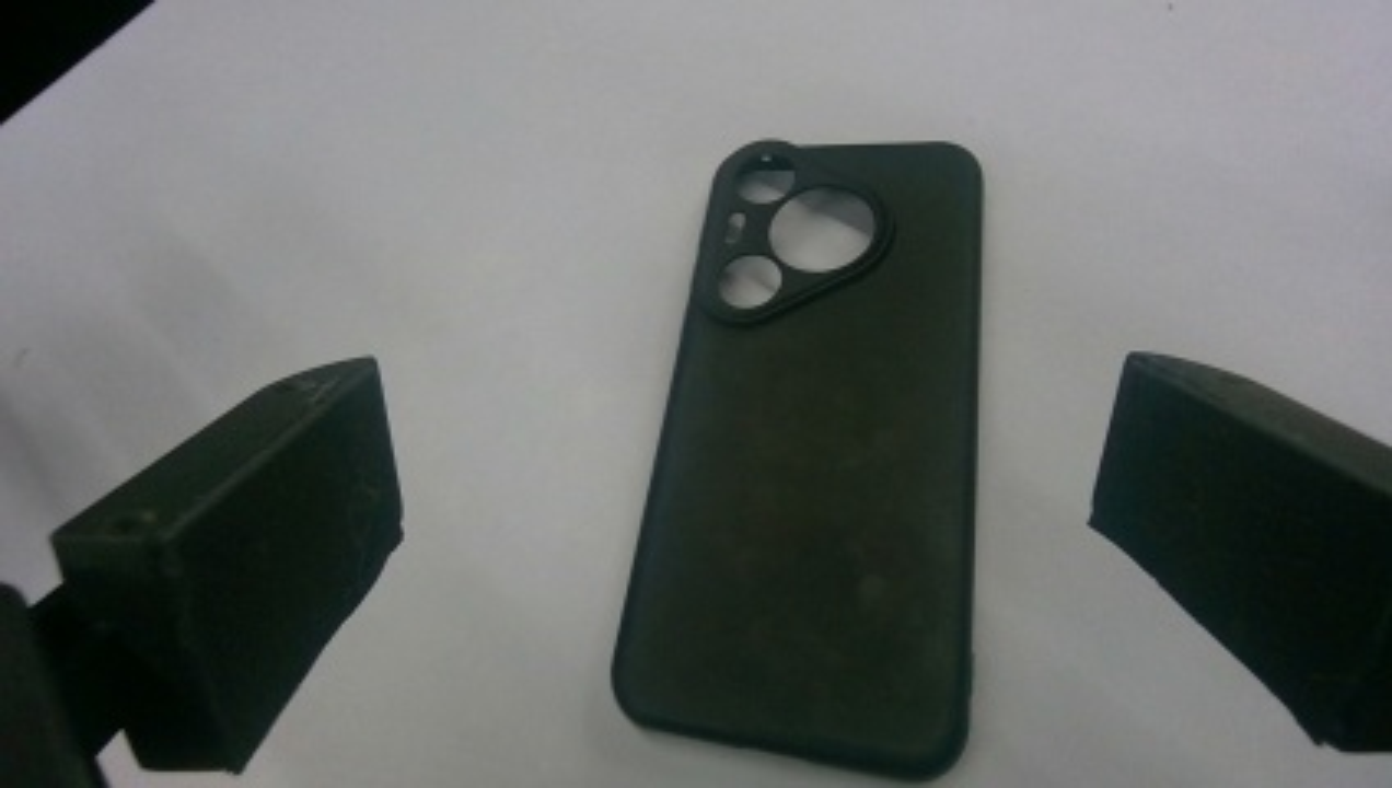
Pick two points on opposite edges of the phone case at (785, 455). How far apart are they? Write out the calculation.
Physical size ≈ 7.5 cm
Opposite edges: (657, 452), (972, 461)
Apparent size = √((972 − 657)² + (461 − 452)²) = 315 px
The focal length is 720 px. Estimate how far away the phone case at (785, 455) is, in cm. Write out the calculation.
Depth = focal length × physical size ÷ apparent size = 720 × 7.5 ÷ 315 = 17.1 cm
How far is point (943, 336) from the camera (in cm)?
17.7
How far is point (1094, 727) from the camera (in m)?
0.14
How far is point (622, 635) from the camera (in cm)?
16.6
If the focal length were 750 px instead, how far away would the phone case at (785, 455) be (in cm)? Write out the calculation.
Depth = focal length × physical size ÷ apparent size = 750 × 7.5 ÷ 315 = 17.9 cm
